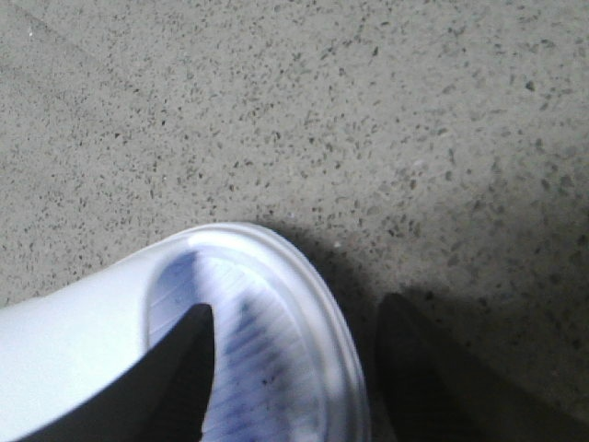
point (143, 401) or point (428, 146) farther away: point (428, 146)
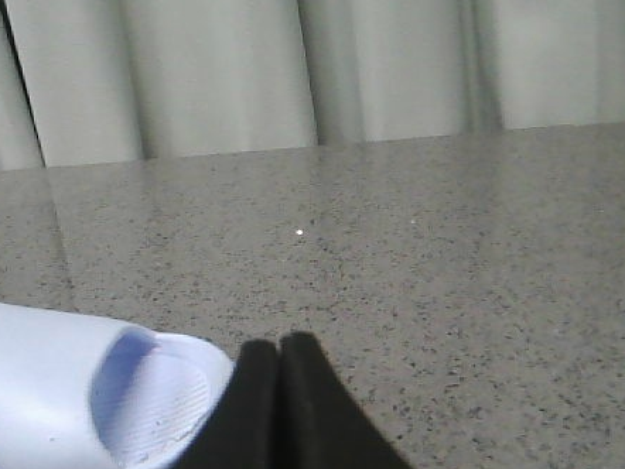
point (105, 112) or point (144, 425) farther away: point (105, 112)
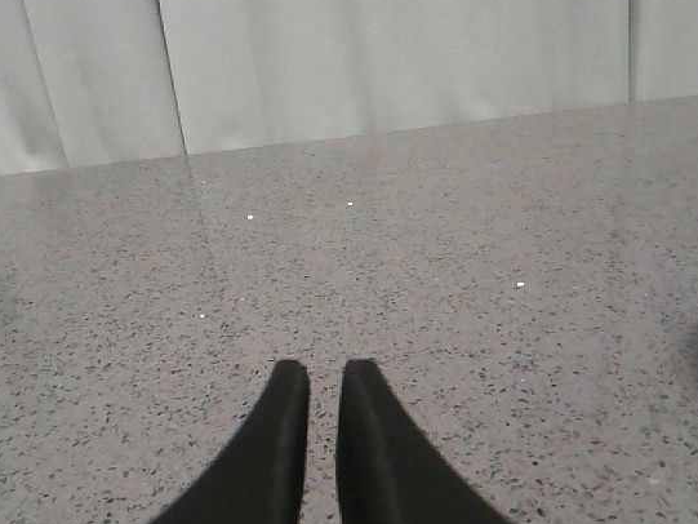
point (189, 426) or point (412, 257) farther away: point (412, 257)
